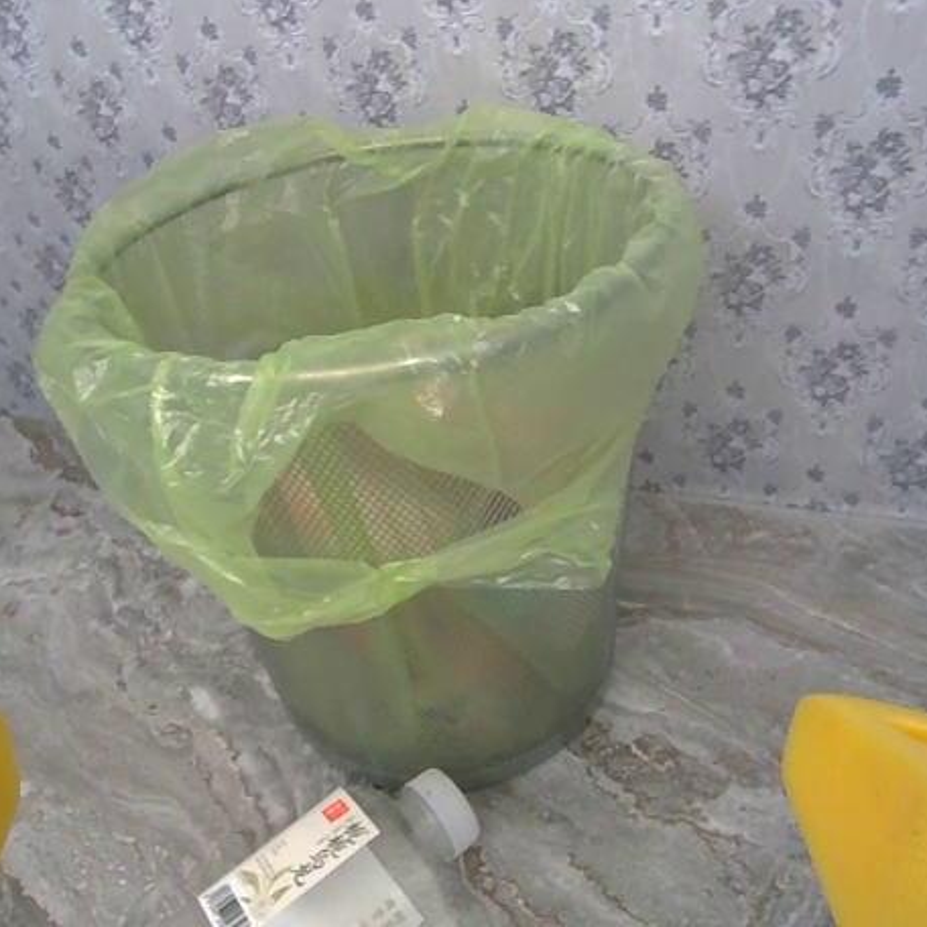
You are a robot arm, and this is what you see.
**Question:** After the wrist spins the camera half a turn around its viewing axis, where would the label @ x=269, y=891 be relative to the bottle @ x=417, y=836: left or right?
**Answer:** right

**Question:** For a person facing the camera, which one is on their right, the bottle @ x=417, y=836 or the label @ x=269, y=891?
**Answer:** the label

